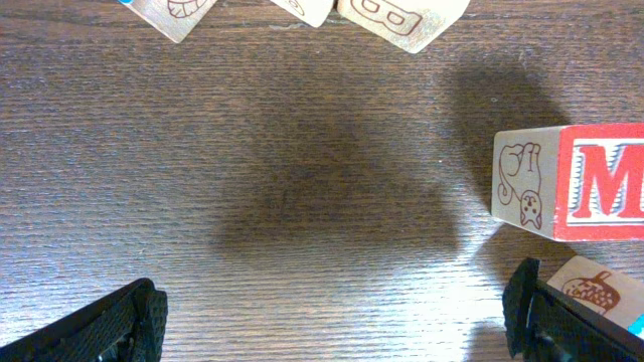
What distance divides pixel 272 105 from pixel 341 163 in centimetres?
3.1

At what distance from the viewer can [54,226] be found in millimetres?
112

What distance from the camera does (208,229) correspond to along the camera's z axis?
0.373 feet

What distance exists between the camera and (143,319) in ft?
0.284

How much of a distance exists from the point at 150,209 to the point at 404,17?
0.103 m

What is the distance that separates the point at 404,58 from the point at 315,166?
0.047 metres

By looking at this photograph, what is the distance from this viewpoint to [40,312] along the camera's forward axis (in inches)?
4.53

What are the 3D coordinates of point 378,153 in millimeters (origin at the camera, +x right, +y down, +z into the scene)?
(21, -9, 112)

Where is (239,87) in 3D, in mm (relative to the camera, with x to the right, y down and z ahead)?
(-26, -31, 109)

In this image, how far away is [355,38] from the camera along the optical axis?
0.108m

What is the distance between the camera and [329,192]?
11.3 centimetres

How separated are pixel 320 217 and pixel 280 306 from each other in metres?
0.036

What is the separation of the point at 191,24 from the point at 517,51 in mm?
109

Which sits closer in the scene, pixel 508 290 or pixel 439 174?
pixel 508 290

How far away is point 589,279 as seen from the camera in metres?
0.109

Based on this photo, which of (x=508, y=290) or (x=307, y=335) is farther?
(x=307, y=335)

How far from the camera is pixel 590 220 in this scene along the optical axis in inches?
3.34

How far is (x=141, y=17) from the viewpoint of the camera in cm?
10.6

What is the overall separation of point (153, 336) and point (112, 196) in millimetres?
51

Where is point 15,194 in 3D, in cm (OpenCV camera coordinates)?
(-10.4, 0.5, 11.0)
